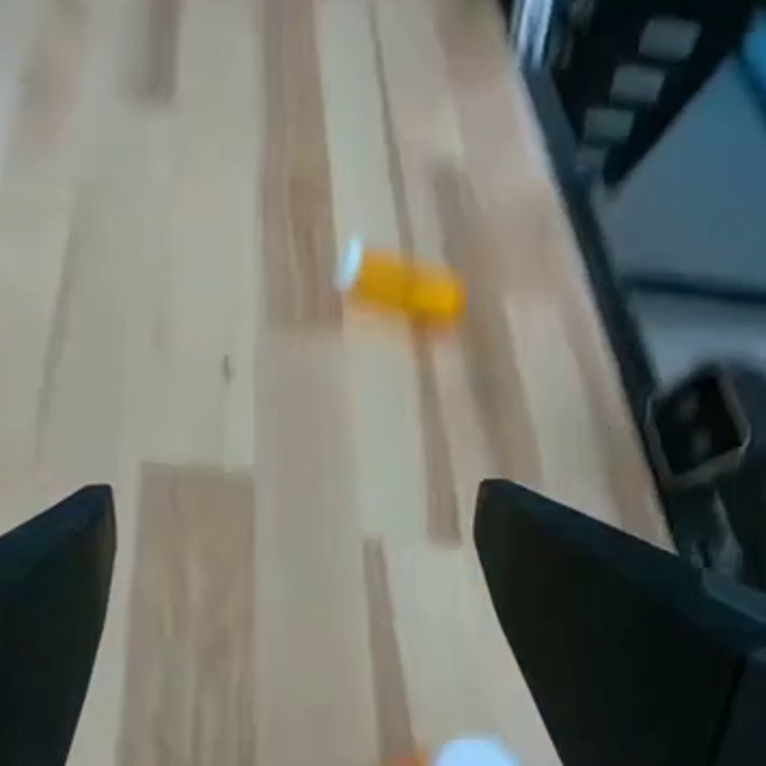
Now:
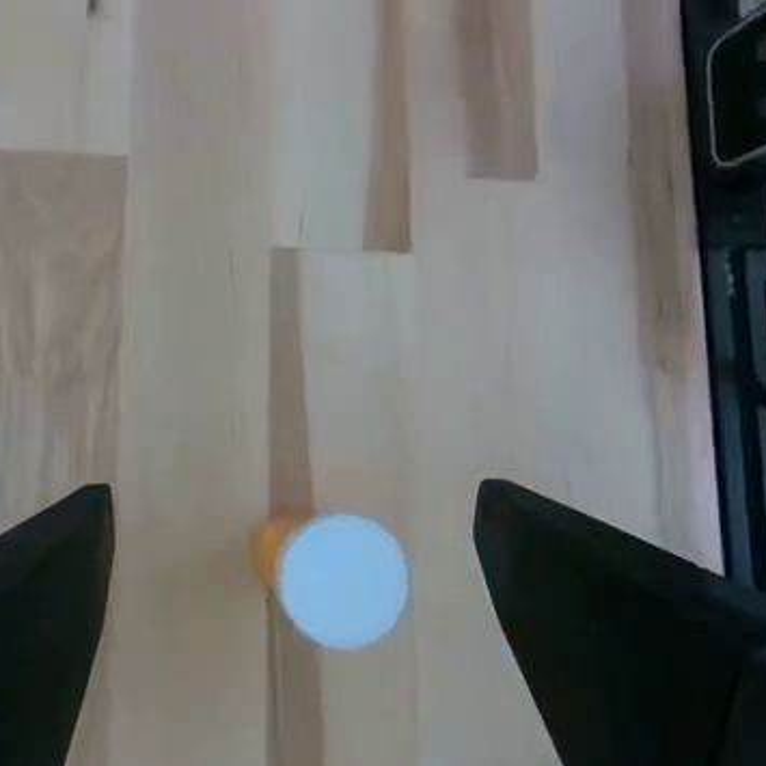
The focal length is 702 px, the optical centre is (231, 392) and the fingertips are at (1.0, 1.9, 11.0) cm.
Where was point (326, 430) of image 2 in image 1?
[419, 687]
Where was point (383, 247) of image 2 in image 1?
[442, 542]
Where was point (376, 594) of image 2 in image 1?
out of view
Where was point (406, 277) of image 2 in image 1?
[463, 566]
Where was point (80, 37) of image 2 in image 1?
[218, 390]
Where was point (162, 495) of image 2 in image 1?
[294, 743]
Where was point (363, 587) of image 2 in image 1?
out of view
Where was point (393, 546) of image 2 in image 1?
[511, 763]
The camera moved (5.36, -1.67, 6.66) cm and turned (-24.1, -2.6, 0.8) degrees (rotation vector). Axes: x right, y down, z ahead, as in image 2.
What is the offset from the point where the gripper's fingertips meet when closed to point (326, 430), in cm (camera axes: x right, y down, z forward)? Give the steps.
Match in image 1: (419, 687)
Lens distortion: small
Corrected for the turn = (419, 687) rotated by (24.1, 2.6, -0.8) degrees = (440, 375)
Parallax in x = 440 - 326 = 114 px
Pixels from centre = 440 - 231 = 209 px
Depth = (focal length × move right - pixels from centre × move ahead) / parallax = (702 × 5.36 - 209 × 6.66) / 114 = (3762.72 - 1391.94) / 114 = 2370.78 / 114 = 20.8 cm
Right of the camera = (x - centre x) × depth / focal length = (326 - 231) × 20.8 / 702 = 2.8 cm
Down from the camera = (y - centre y) × depth / focal length = (430 - 392) × 20.8 / 702 = 1.1 cm
From the fingertips = (right, down, depth) - fingertips = (2.8, 1.1, 20.8) - (1.0, 1.9, 11.0) = (1.8, -0.8, 9.8) cm
Between the fingers? no
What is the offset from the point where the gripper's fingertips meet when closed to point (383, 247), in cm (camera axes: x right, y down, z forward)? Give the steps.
Match in image 1: (442, 542)
Lens distortion: small
Corrected for the turn = (442, 542) rotated by (24.1, 2.6, -0.8) degrees = (478, 239)
Parallax in x = 478 - 383 = 95 px
Pixels from centre = 478 - 231 = 247 px
Depth = (focal length × move right - pixels from centre × move ahead) / parallax = (702 × 5.36 - 247 × 6.66) / 95 = (3762.72 - 1645.02) / 95 = 2117.7 / 95 = 22.3 cm
Right of the camera = (x - centre x) × depth / focal length = (383 - 231) × 22.3 / 702 = 4.8 cm
Down from the camera = (y - centre y) × depth / focal length = (247 - 392) × 22.3 / 702 = -4.6 cm
From the fingertips = (right, down, depth) - fingertips = (4.8, -4.6, 22.3) - (1.0, 1.9, 11.0) = (3.8, -6.5, 11.3) cm
Between the fingers? no
